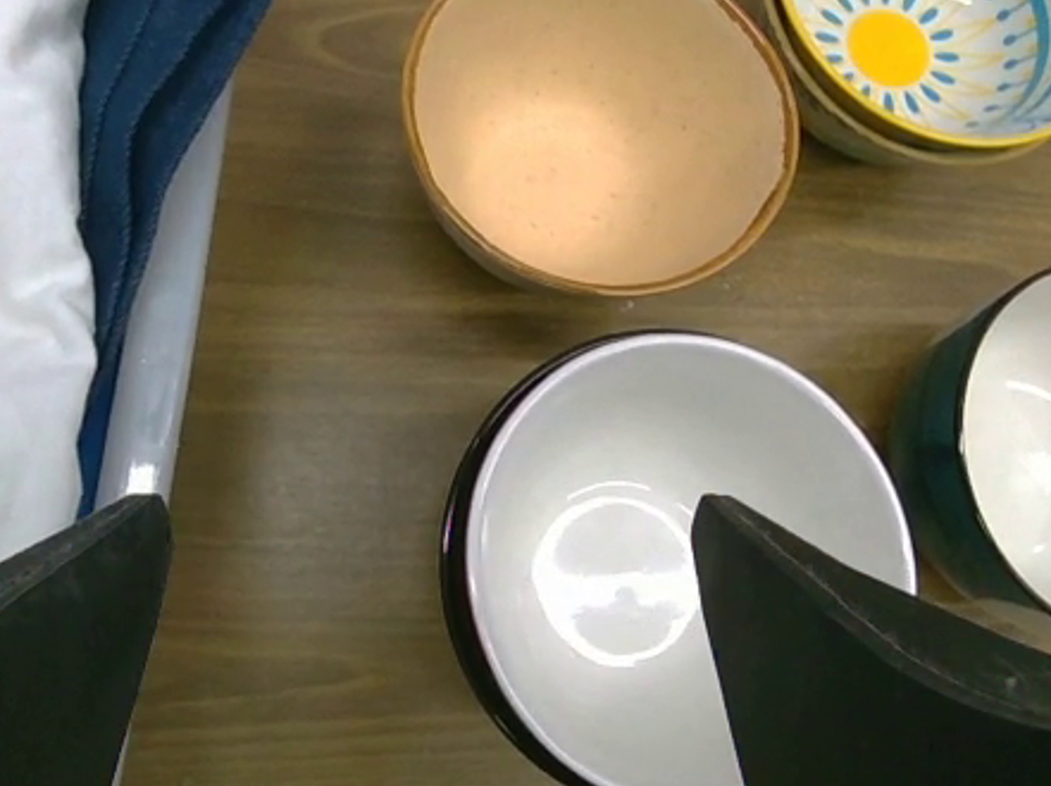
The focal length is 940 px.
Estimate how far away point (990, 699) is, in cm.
7.0
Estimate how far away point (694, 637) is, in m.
0.28
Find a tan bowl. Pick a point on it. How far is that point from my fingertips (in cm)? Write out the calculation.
Where the fingertips would meet: pixel (428, 519), depth ≈ 14.9 cm
Tan bowl: pixel (601, 110), depth ≈ 31.4 cm
Ahead = object depth - fingertip depth = 31.4 - 14.9 = 16.5 cm
Right of the fingertips ≈ 5.1 cm
Down from the fingertips ≈ -11.7 cm
Distance = √(ahead² + right² + down²) = √(16.5² + 5.1² + (-11.7)²) = 20.9 cm
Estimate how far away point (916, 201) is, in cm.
34.6
